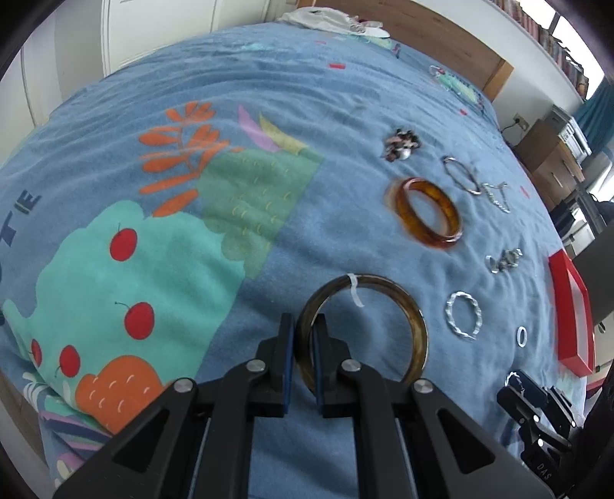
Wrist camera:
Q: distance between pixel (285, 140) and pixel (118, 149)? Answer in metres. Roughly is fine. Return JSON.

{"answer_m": 0.16}

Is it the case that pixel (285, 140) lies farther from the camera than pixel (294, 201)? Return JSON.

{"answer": true}

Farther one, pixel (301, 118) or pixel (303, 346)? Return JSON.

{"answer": "pixel (301, 118)"}

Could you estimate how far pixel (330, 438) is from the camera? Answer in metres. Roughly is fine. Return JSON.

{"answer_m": 0.10}

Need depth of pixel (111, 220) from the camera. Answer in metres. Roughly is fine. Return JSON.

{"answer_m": 0.12}

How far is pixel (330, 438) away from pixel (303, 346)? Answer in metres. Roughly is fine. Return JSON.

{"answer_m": 0.05}

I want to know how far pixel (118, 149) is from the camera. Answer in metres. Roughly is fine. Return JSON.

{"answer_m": 0.15}

